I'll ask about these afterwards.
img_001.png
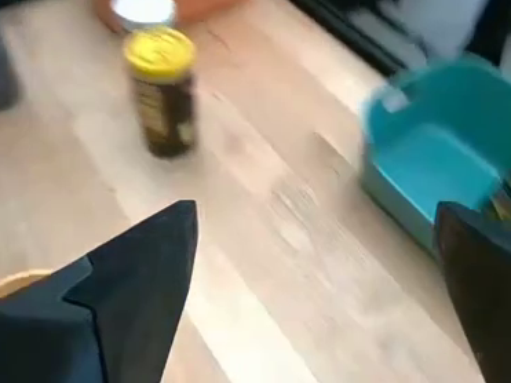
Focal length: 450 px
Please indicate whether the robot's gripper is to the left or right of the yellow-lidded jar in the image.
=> right
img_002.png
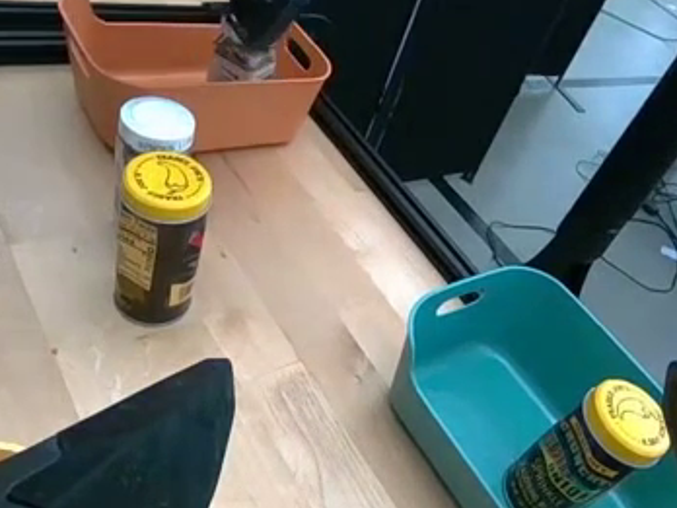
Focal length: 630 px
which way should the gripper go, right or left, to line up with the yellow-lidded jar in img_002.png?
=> right
